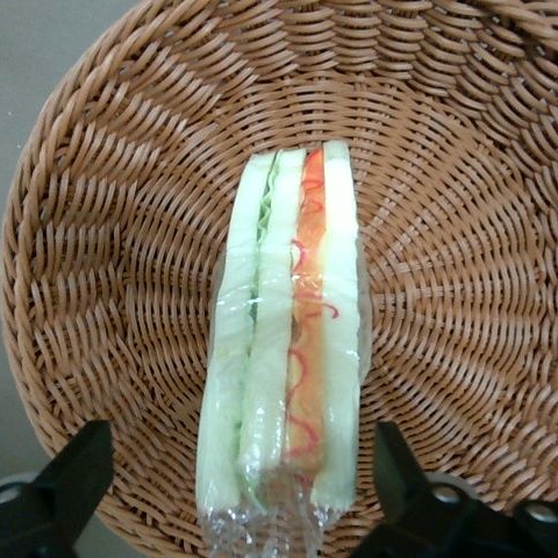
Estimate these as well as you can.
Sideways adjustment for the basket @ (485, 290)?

right: 11.2 centimeters

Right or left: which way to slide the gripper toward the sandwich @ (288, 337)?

right

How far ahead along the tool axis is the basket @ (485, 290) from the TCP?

around 6.1 centimeters

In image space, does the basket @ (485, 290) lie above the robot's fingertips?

yes

